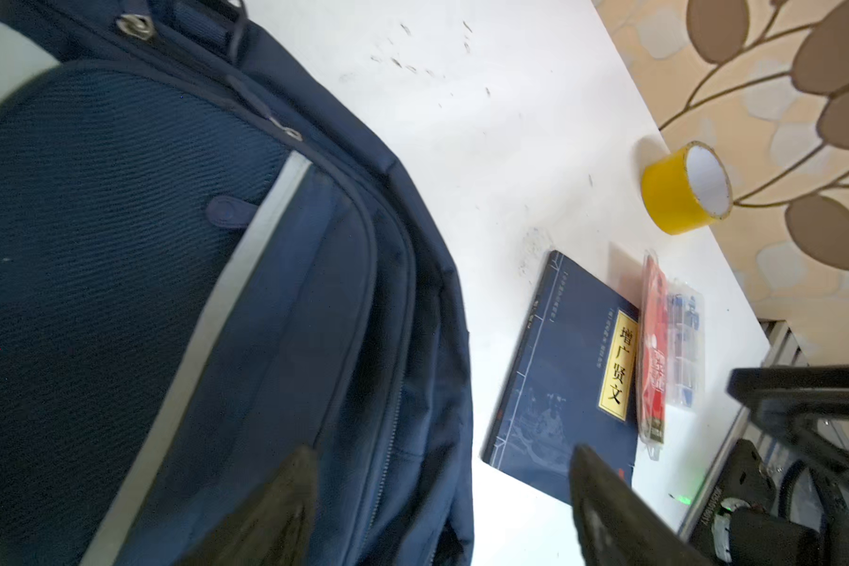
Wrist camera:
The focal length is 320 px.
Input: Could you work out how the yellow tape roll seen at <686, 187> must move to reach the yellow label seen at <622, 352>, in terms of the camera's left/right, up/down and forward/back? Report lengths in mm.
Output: 81 millimetres left, 159 millimetres down and 24 millimetres back
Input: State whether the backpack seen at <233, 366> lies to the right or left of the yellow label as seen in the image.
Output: left
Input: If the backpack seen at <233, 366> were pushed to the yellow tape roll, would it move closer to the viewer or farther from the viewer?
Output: farther
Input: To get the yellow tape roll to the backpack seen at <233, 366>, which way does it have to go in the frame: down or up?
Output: down
